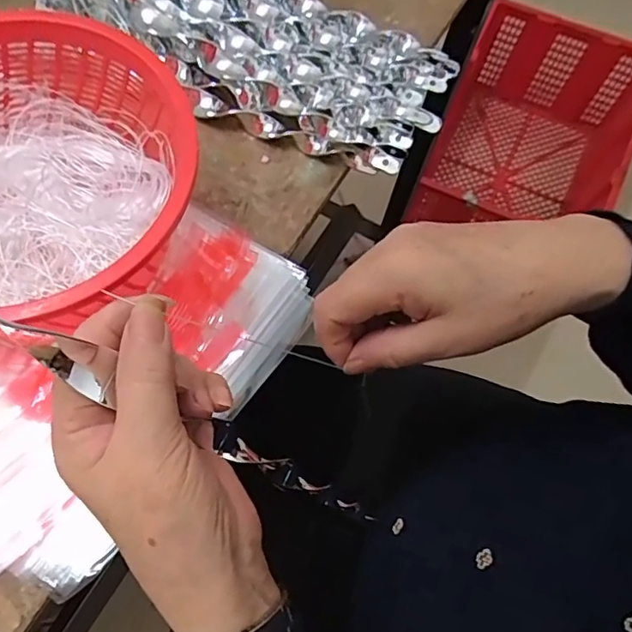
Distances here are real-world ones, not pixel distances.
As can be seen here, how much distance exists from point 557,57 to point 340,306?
1307mm

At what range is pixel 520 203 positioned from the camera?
1355 mm

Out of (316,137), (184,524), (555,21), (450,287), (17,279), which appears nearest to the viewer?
(184,524)

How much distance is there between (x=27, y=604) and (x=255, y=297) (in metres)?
0.211

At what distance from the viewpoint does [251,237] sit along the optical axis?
35.1 centimetres

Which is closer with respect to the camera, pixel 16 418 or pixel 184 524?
pixel 184 524

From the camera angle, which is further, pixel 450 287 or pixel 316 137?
pixel 316 137

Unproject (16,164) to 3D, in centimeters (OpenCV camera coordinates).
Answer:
(-17.9, -8.8, 32.0)

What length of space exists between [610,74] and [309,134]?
3.984ft

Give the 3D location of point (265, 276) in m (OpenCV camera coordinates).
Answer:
(-0.033, -0.021, 0.336)

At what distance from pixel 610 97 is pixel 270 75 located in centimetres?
124.2

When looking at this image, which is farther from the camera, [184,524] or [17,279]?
[17,279]

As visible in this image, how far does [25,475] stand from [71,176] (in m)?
0.178

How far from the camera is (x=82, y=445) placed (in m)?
0.191

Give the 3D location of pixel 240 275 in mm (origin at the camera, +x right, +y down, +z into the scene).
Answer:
(-48, -22, 332)

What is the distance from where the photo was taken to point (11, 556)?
24.6 centimetres

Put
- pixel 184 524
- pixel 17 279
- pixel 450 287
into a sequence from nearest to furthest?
pixel 184 524 < pixel 450 287 < pixel 17 279

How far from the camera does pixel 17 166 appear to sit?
0.320 meters

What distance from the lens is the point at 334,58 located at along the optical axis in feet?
1.340

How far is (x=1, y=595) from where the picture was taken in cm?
24.2

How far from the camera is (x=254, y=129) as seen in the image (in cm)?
39.1

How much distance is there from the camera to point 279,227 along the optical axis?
14.24 inches
